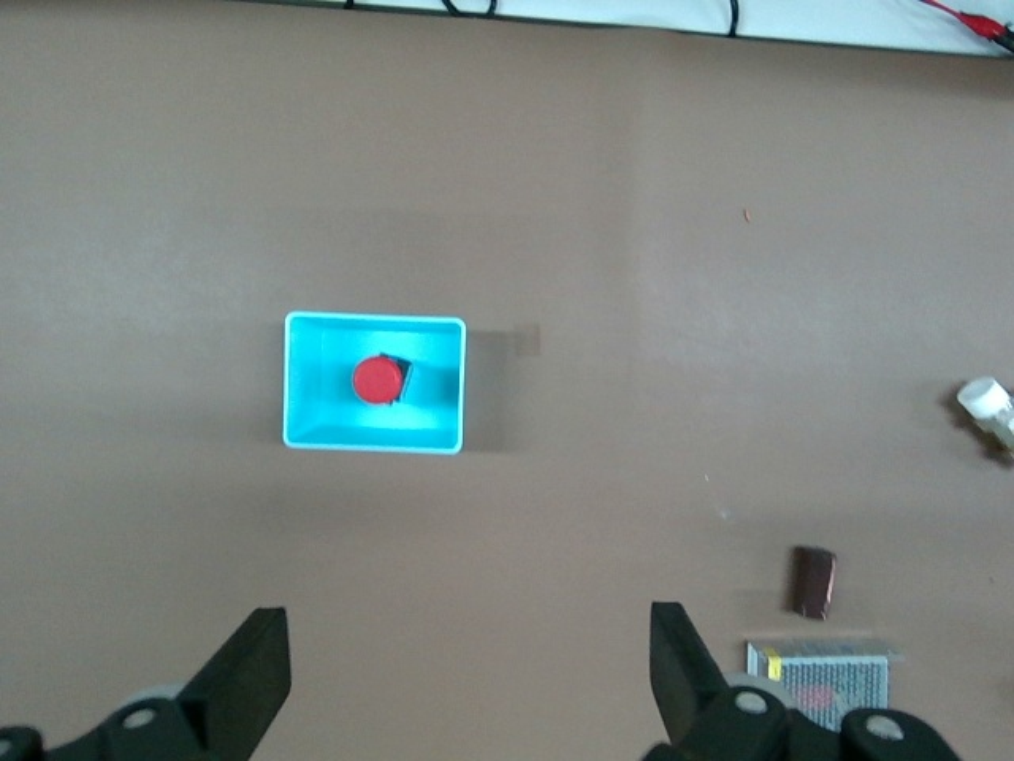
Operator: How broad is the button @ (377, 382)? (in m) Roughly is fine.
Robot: 0.04 meters, roughly.
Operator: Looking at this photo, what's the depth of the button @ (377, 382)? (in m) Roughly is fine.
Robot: It's 0.48 meters away.
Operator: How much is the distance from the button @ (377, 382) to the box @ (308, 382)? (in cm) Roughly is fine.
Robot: That's roughly 9 centimeters.
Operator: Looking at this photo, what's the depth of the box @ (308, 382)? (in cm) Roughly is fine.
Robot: Estimated at 53 centimeters.
